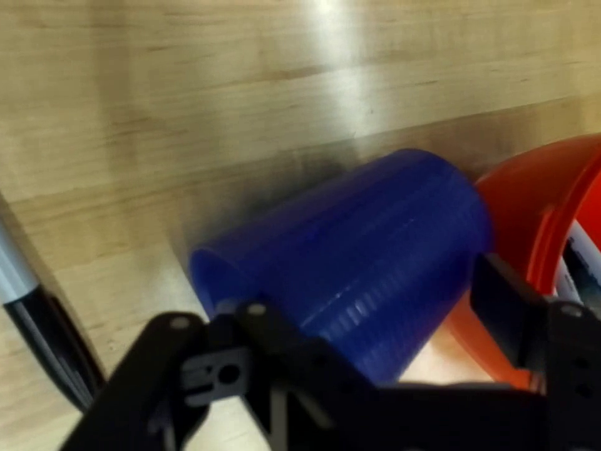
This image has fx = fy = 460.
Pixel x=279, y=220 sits 6 inches from the camera.
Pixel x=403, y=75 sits 9 inches from the camera.
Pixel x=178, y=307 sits 7 inches from the camera.
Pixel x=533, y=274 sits 7 inches from the camera.
